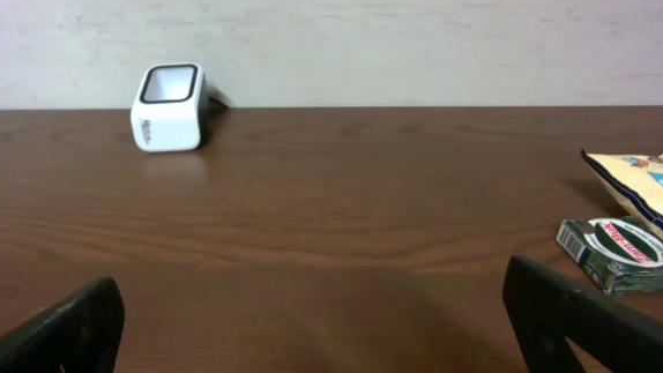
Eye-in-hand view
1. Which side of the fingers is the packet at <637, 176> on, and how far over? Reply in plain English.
Just about 30.0 centimeters to the right.
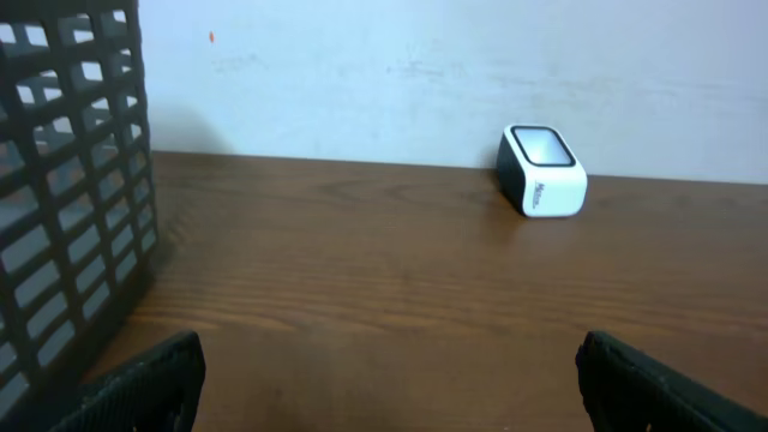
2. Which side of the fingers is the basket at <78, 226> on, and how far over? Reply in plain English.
Just about 17.9 centimeters to the left.
